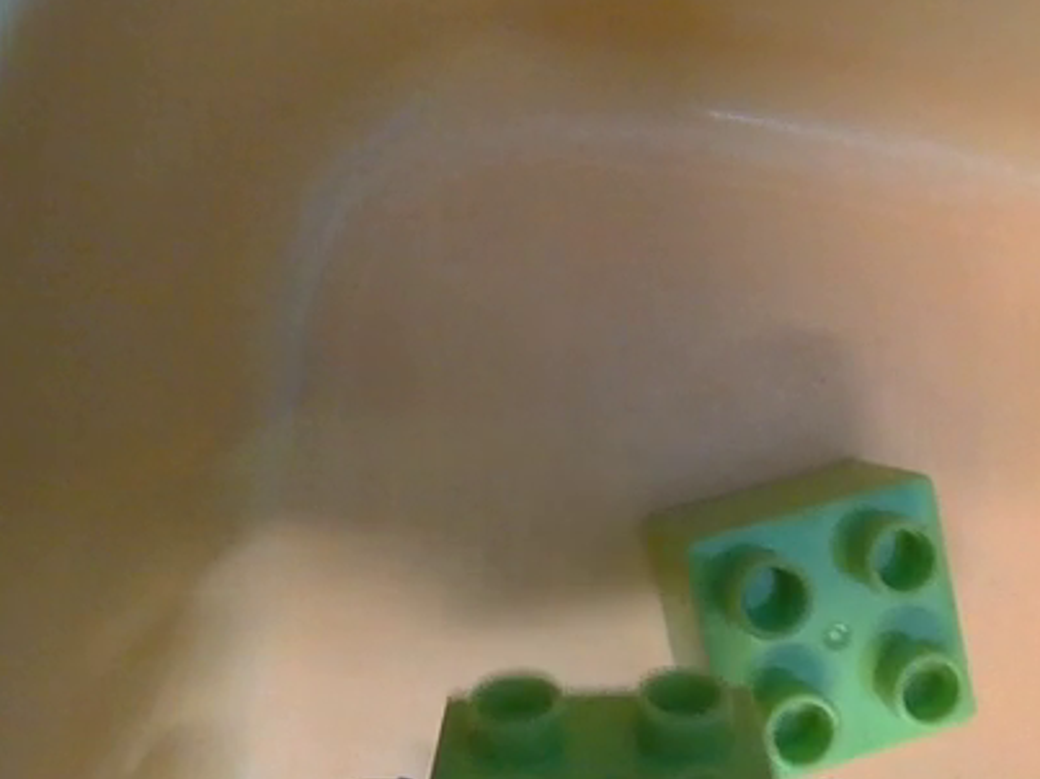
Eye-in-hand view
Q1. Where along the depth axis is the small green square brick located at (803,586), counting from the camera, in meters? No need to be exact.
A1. 0.12 meters

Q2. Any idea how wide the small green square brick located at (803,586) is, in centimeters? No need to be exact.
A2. 4 centimeters

